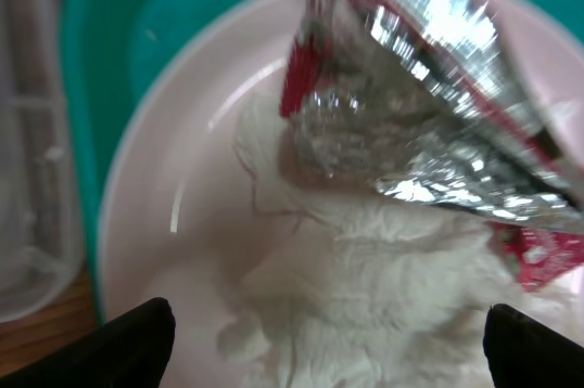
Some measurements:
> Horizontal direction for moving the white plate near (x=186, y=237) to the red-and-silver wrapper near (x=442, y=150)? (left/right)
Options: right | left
right
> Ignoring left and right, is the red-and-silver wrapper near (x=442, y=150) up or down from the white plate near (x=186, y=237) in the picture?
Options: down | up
up
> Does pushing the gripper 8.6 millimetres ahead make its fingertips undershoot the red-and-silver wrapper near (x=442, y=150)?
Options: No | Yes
Yes
